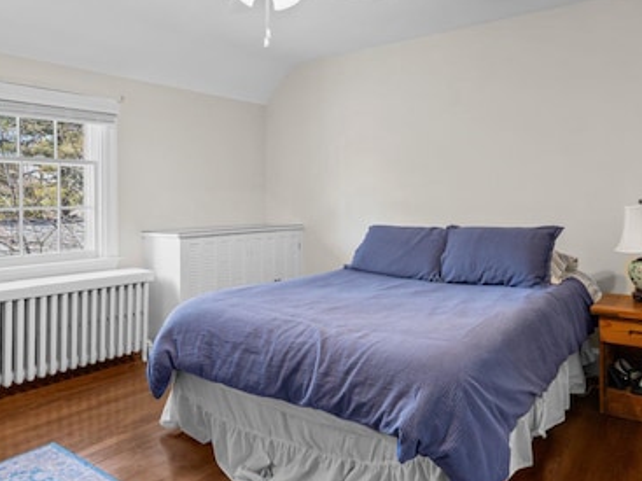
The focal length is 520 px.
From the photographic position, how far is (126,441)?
8.76 feet

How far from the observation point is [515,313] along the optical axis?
234cm

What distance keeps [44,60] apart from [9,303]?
161cm

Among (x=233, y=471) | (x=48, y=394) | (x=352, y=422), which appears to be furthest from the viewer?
(x=48, y=394)

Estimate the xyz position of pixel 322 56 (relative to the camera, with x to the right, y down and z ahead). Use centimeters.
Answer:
(2, -163, 451)

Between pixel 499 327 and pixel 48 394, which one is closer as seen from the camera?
pixel 499 327

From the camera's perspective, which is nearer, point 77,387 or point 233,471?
point 233,471

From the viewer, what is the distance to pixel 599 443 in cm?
254

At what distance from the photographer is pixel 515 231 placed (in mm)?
3206

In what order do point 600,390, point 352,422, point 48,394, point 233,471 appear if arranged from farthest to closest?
point 48,394, point 600,390, point 233,471, point 352,422

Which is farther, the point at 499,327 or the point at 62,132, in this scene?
the point at 62,132

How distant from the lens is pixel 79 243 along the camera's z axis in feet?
12.9

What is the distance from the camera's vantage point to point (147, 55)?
3.85m

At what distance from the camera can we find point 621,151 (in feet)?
10.3

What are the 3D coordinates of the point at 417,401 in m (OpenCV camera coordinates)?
(0.32, 0.52, 1.73)

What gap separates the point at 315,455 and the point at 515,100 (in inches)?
105

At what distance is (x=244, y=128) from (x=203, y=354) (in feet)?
9.64

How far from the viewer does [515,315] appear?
2.32 metres

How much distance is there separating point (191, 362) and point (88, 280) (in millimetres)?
1465

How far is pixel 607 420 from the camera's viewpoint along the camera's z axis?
109 inches

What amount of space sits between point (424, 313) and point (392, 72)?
7.90 feet

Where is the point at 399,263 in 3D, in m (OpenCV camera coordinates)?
(0.53, 0.14, 3.49)

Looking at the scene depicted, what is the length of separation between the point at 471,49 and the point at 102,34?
2.58 meters
